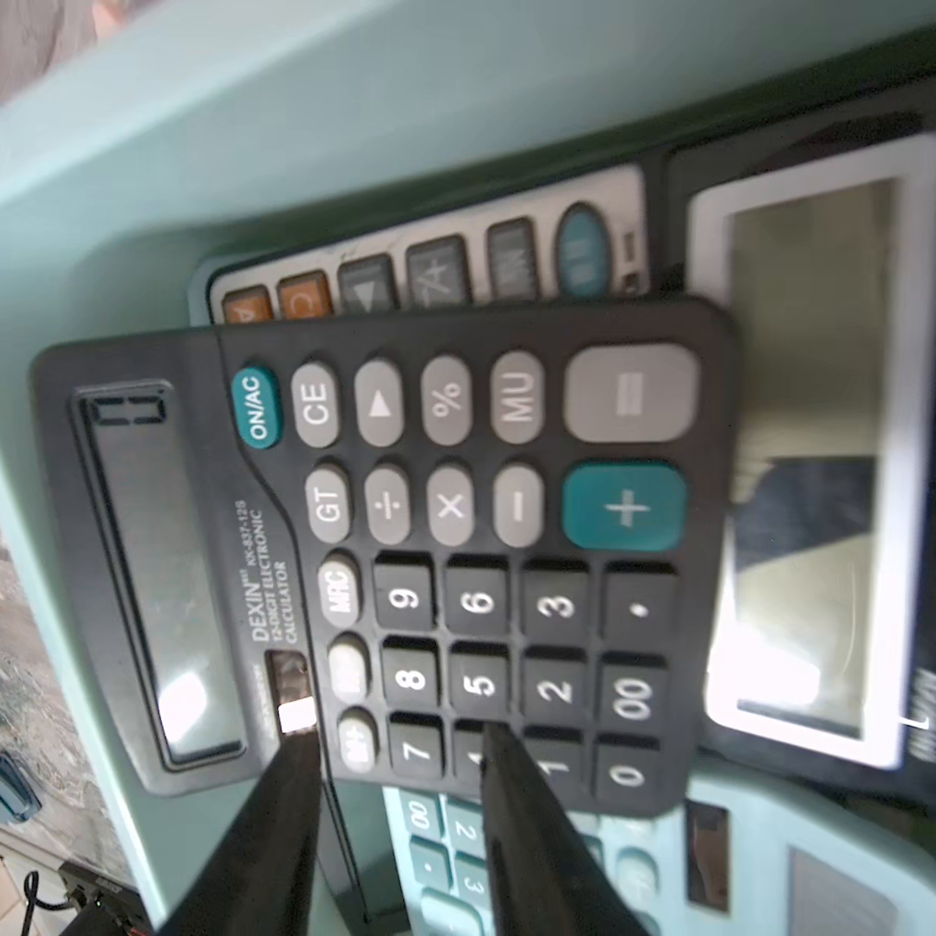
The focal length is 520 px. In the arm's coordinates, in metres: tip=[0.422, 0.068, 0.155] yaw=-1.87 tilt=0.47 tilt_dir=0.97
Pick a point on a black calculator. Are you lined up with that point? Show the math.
Black calculator: pixel (456, 551)
Where the gripper would land: (469, 652)
Gap right in the picture ≈ -0.004 m
Gap up in the picture ≈ 0.024 m
Picture right, in the arm's axes = (cos(yaw), sin(yaw)) = (cos(-1.87), sin(-1.87)) = (-0.295, -0.956)
Picture up, in the arm's axes = (-sin(yaw), cos(yaw)) = (0.956, -0.295)
Move = gap right × picture right + gap up × picture up = -0.004 × (-0.295, -0.956) + 0.024 × (0.956, -0.295) = (0.024, -0.003) m
Goal = tip + move = (0.422, 0.068) + (0.024, -0.003) = (0.446, 0.065) m
Length of the move = √(0.024² + (-0.003)²) = 0.024 m
Lined up (within 0.02 m)? 0.024 ≥ 0.02, so no
